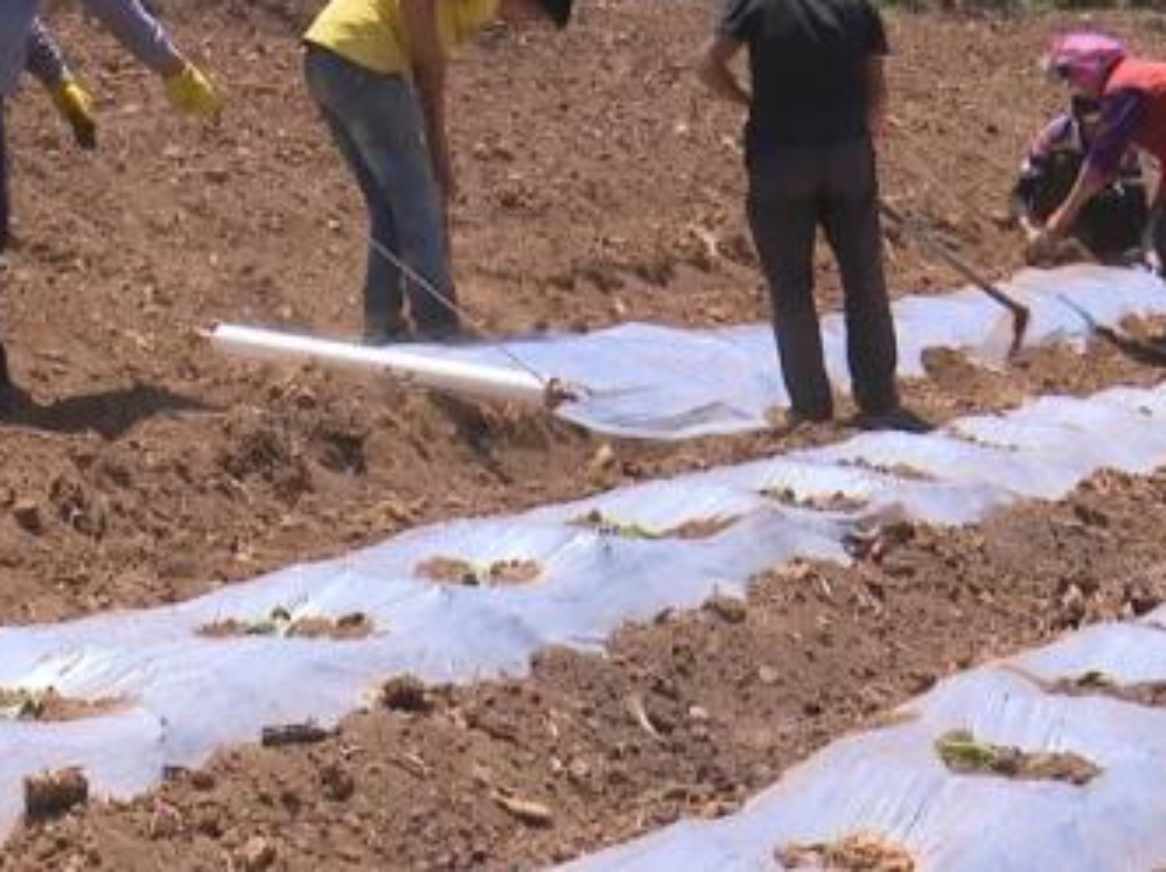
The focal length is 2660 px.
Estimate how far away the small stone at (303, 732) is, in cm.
410.2
